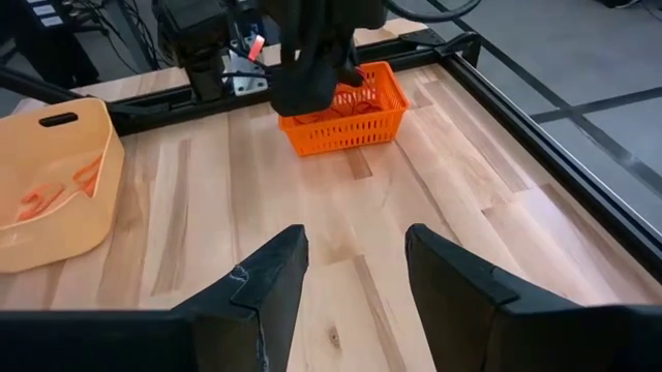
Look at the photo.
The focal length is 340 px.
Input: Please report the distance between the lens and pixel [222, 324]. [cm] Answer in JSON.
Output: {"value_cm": 4.1}
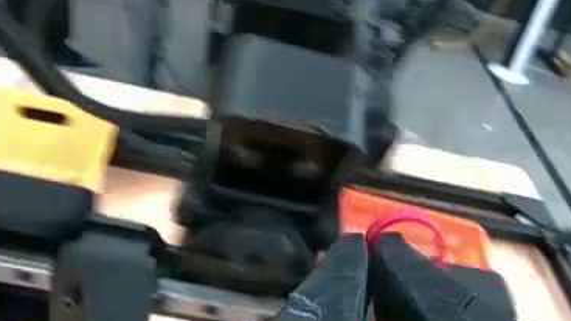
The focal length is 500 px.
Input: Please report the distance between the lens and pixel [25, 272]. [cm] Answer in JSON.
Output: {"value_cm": 15.8}
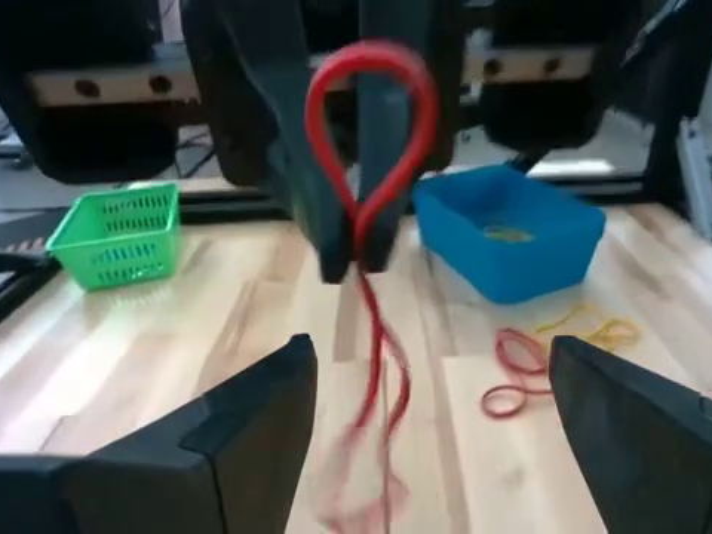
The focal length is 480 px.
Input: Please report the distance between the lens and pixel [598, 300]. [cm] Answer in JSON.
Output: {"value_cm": 42.2}
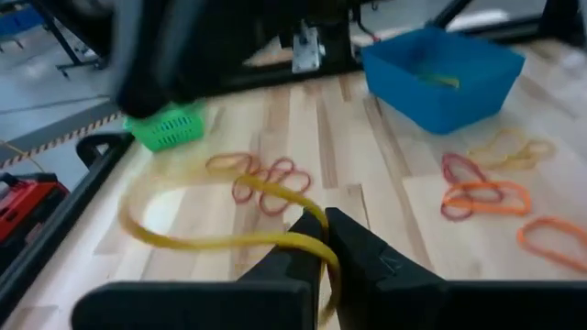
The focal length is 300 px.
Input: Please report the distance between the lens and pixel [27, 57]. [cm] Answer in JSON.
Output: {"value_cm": 462.0}
